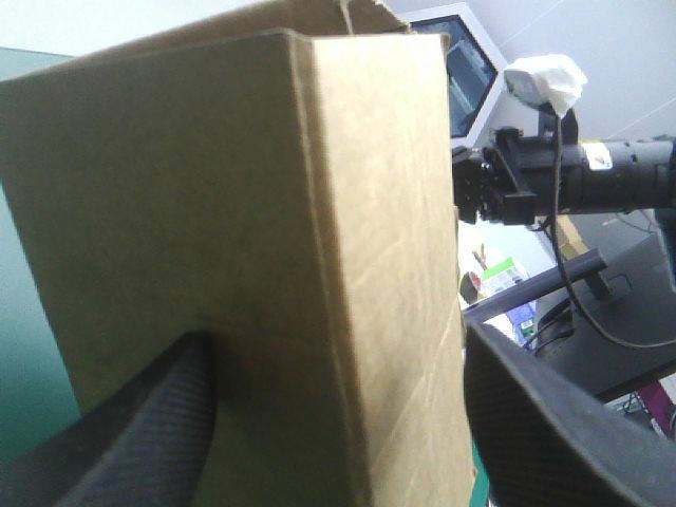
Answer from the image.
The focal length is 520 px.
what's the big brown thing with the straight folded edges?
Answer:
a cardboard box
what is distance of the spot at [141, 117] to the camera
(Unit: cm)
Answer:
10 cm
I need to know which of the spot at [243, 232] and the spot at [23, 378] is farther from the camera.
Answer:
the spot at [23, 378]
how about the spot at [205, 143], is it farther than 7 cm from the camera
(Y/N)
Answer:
Y
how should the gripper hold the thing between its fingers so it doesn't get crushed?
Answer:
gentle, even squeeze on opposite sides
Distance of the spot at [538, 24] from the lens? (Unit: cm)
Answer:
322 cm
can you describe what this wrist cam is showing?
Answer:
A brown cardboard box fills the foreground between two blurry dark gripper fingers, with a black robot arm, a screen and some clutter behind it against a pale grey wall.
